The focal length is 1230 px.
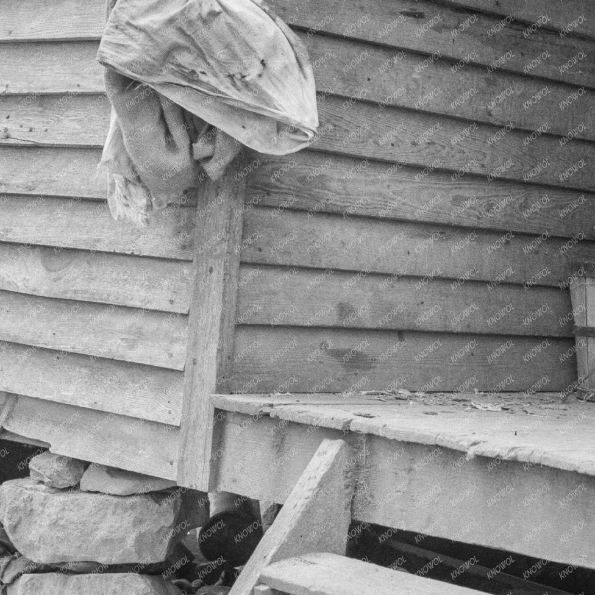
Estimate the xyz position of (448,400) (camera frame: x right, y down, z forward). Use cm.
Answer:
(54, 37, 441)

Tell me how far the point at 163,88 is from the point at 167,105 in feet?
0.46

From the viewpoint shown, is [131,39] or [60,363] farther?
[60,363]

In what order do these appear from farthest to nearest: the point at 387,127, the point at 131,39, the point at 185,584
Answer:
the point at 185,584 > the point at 387,127 > the point at 131,39

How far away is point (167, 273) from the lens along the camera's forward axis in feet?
14.5

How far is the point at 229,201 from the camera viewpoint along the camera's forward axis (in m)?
4.17

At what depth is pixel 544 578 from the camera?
5.35 metres

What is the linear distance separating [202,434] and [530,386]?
1.43 m

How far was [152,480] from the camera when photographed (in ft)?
15.5

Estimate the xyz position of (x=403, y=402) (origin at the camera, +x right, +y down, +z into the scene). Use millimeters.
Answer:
(373, 369, 4305)

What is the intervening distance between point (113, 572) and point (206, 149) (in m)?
1.84

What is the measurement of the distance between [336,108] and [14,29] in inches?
59.5

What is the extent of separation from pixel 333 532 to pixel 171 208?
1.32 m

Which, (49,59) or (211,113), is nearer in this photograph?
(211,113)

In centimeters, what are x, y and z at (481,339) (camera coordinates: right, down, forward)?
(71, 16, 476)

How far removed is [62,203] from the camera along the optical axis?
4920 mm

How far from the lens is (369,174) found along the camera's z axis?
4437mm

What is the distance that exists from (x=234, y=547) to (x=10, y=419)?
1157 millimetres

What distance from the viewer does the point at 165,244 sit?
14.4 feet

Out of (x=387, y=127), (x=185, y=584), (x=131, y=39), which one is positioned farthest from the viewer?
(x=185, y=584)

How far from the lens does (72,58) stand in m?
4.88

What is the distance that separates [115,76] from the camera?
3.93 metres
